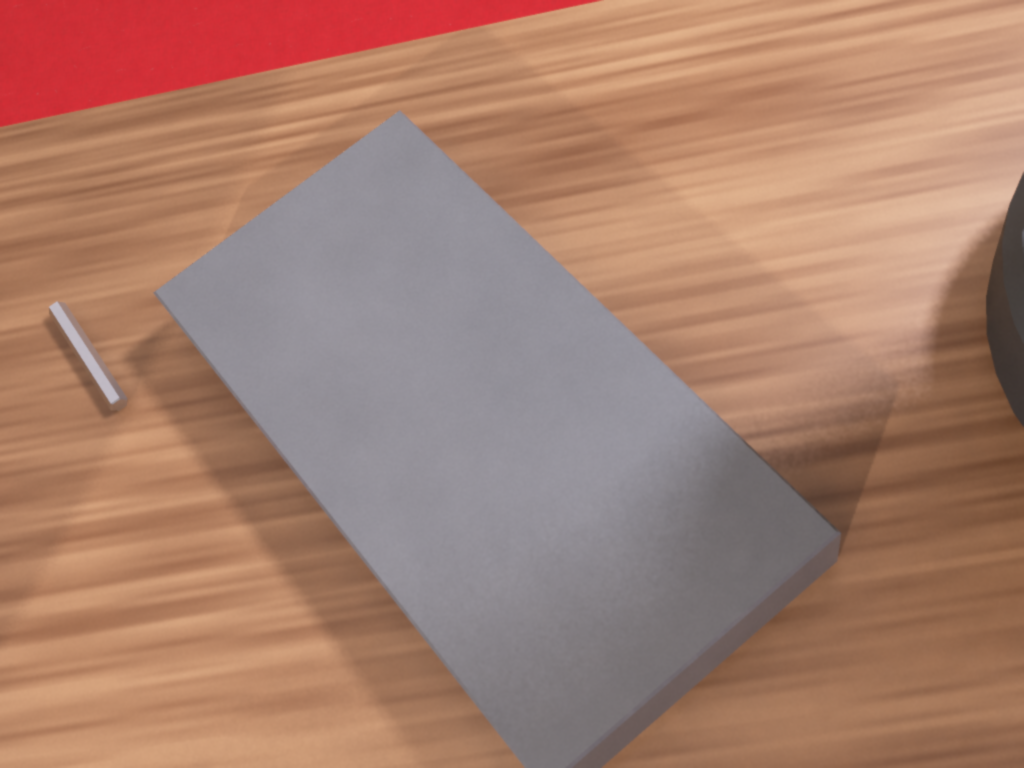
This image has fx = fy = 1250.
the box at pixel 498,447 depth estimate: 32.1 cm.
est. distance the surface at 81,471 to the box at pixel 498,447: 13.1 cm.
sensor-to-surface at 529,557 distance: 30.6 cm.
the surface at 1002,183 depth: 35.5 cm.
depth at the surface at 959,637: 30.1 cm.
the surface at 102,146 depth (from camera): 42.4 cm.
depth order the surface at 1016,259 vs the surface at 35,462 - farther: The surface at 35,462.
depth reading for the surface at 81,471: 36.7 cm.
